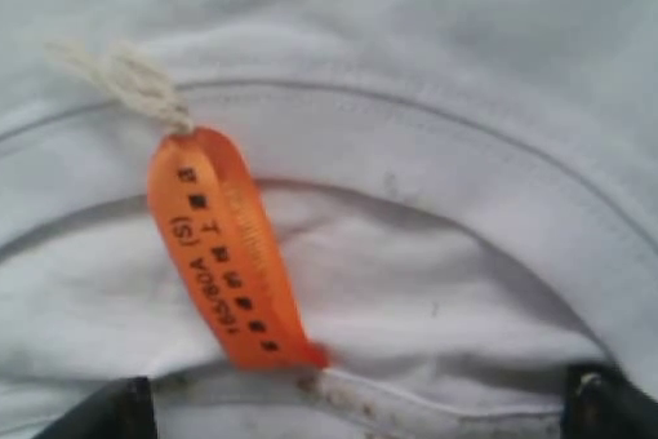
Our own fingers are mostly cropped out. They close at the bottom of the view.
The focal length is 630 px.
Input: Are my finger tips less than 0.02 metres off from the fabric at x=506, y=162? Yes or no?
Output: No
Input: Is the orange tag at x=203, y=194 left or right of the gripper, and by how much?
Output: Probably 0.024 metres to the left.
